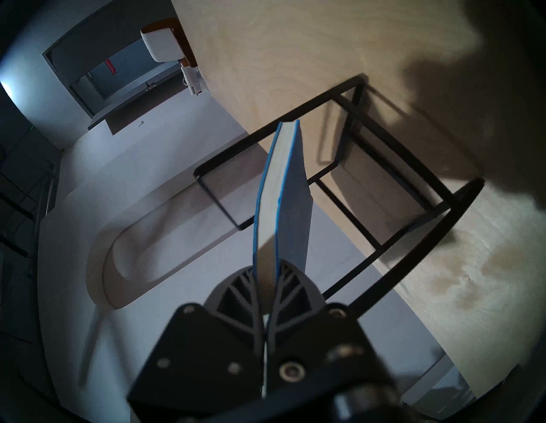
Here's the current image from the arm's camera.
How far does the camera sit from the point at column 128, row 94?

The camera is 272.3 centimetres from the point at column 128, row 94.

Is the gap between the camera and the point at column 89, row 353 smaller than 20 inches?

Nope

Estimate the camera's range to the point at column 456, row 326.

18.6 centimetres.

